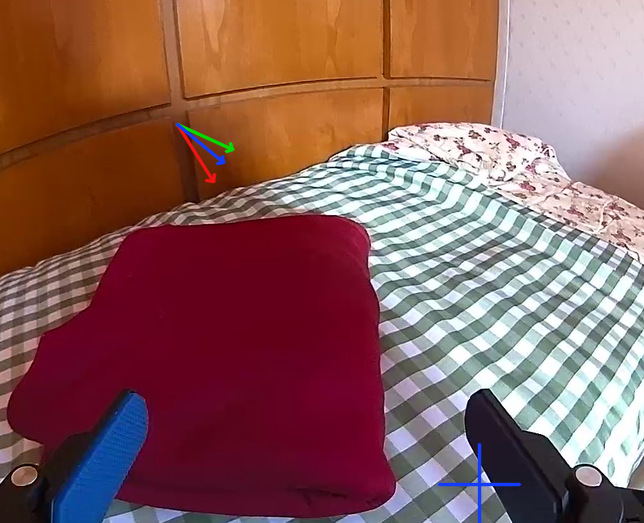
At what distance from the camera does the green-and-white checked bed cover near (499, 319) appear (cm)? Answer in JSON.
{"result_cm": 33.5}
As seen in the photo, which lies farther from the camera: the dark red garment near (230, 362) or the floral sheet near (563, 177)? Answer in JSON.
{"result": "floral sheet"}
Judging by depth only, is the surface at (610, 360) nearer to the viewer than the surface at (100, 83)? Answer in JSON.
{"result": true}
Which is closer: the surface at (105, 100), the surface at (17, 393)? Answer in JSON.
{"result": "surface at (17, 393)"}
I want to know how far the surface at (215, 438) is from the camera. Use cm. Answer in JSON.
{"result_cm": 18.0}
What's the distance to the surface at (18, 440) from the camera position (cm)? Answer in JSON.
{"result_cm": 20.2}
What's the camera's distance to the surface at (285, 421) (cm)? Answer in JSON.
{"result_cm": 19.3}
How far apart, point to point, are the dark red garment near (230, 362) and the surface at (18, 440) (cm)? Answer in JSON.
{"result_cm": 17.9}
